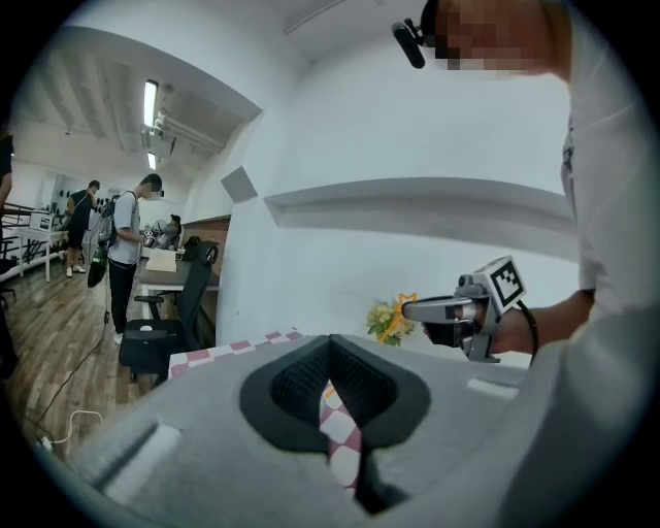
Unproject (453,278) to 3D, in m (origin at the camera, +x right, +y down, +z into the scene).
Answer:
(0.434, 0.058, 0.468)

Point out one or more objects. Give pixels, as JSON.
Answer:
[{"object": "black chair", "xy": [166, 325]}]

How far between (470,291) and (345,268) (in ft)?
1.772

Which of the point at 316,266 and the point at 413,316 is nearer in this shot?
the point at 413,316

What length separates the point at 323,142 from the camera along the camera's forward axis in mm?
661

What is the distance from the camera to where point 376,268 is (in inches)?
24.83

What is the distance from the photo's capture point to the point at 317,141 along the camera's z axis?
2.255ft

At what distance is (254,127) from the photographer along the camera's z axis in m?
0.792

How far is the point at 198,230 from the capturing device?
2664mm

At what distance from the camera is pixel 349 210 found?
0.733 m

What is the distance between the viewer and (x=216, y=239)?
1881mm

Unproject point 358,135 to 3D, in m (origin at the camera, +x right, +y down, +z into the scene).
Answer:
(0.118, -0.546, 0.553)

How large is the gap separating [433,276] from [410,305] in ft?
1.264

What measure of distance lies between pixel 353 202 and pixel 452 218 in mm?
438

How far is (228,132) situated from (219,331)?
10.661ft

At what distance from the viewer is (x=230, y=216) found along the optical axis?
1.362m

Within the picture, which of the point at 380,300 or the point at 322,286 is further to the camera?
the point at 322,286

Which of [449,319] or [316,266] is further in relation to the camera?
[316,266]
